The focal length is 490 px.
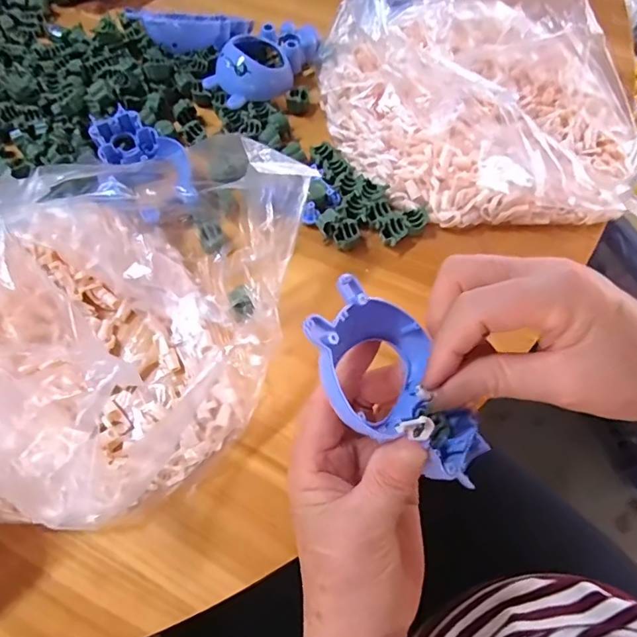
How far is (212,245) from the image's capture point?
0.330m

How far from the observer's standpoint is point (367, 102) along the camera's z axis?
36.0 centimetres

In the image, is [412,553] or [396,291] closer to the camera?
[412,553]

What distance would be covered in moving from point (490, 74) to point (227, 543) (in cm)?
38.1

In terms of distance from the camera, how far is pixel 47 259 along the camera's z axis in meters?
0.304

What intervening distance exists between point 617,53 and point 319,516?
1.536ft

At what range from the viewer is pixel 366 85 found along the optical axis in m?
0.362

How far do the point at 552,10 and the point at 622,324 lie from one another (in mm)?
270

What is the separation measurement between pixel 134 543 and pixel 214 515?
0.144 feet

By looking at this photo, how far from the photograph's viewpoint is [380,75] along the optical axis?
0.356 metres

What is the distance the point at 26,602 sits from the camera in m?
0.246

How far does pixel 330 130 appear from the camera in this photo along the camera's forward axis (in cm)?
36.9

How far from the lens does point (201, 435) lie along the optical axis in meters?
0.278

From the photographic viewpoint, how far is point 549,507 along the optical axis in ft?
1.571

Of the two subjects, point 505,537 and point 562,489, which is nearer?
point 505,537

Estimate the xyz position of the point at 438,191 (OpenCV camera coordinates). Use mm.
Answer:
(82, -87, 334)

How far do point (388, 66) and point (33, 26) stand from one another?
1.046 ft

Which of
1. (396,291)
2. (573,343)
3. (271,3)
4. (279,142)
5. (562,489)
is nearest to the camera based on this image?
(573,343)

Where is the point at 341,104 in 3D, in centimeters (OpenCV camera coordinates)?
(1.7, -16.3, 37.3)

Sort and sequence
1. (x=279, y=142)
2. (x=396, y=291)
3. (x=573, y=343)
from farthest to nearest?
(x=279, y=142)
(x=396, y=291)
(x=573, y=343)

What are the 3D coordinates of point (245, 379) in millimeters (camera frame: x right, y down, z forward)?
(-43, 36, 290)

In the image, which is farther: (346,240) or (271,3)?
(271,3)

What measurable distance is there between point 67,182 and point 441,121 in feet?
0.788
